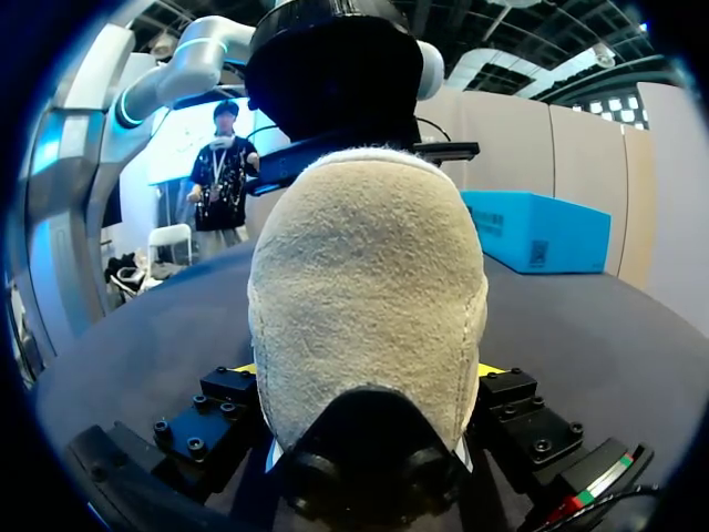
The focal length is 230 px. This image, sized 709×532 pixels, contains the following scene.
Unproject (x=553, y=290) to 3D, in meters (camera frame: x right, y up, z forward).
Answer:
(0.279, -0.028, 0.274)

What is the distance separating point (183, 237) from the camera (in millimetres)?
1457

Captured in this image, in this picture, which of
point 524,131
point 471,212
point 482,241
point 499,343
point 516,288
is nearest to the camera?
point 499,343

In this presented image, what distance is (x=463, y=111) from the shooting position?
1476mm

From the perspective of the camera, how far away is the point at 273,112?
84 millimetres

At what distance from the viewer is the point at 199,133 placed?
4.268 ft

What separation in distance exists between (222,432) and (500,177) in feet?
6.67

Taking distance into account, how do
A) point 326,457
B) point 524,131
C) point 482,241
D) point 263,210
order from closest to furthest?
point 326,457 < point 482,241 < point 524,131 < point 263,210

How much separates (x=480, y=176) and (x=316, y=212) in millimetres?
1948

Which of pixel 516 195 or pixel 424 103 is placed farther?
pixel 424 103

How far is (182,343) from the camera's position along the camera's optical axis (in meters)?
0.16

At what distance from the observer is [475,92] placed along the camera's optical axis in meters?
1.38

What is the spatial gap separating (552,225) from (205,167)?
176.3cm

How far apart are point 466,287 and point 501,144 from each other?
2.03 metres

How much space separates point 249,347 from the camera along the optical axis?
169mm

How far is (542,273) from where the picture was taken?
341mm

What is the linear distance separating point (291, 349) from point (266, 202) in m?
2.14

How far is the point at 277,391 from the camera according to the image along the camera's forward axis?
0.194ft

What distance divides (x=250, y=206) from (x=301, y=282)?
2.16 meters

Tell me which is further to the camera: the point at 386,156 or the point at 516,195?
the point at 516,195

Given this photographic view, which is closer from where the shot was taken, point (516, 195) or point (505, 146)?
point (516, 195)

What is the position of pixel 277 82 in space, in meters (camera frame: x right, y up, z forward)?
(-0.038, 0.079, 0.067)

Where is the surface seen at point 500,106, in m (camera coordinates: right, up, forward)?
(1.083, 1.378, 1.347)
